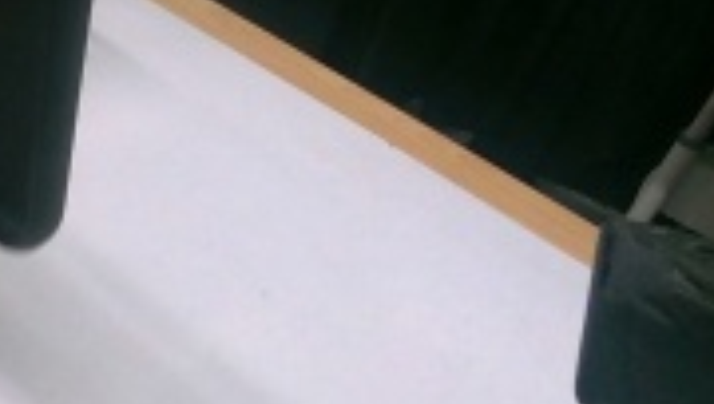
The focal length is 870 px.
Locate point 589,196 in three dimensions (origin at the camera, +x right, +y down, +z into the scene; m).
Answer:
(0.529, -0.013, 2.175)

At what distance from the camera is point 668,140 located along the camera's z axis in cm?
206.1

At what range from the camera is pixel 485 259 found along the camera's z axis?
0.421m

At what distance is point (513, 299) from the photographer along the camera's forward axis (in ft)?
1.315

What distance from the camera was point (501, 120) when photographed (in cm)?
220.3

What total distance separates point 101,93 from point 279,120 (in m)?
0.098

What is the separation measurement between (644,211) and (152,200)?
1.477m

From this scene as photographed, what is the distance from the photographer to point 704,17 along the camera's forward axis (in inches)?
77.48

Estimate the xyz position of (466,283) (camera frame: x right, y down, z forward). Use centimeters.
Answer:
(4.6, 3.6, 39.6)

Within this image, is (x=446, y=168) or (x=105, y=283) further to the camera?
(x=446, y=168)

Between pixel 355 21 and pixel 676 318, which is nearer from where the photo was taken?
pixel 676 318

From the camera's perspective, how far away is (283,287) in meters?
0.341

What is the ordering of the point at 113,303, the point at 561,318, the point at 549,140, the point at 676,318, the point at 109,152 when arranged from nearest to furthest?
1. the point at 676,318
2. the point at 113,303
3. the point at 109,152
4. the point at 561,318
5. the point at 549,140

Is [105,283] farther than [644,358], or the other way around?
[105,283]

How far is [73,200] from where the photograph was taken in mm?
334

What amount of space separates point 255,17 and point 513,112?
30.33 inches

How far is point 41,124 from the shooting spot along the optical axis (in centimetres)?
16.7

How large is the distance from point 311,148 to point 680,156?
1360 mm

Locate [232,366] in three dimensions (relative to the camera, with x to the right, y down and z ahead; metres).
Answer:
(-0.043, 0.056, 0.291)

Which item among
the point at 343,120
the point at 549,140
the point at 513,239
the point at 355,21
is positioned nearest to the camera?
the point at 513,239

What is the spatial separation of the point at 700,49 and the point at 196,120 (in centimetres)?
176.2

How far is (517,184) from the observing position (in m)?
0.560

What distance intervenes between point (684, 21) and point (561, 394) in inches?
70.29
